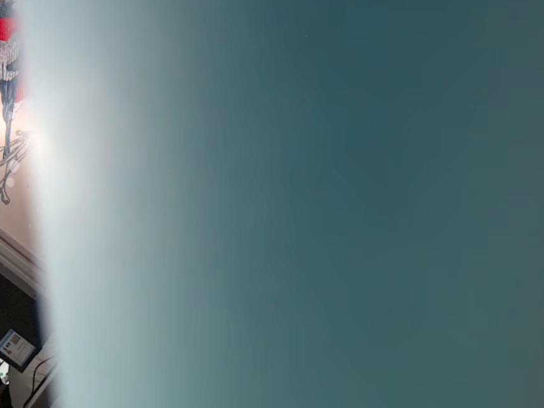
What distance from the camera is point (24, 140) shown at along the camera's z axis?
71.2cm

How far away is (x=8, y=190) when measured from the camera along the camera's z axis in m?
0.725

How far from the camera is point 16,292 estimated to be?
0.860m

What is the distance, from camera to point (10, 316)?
84.2 centimetres
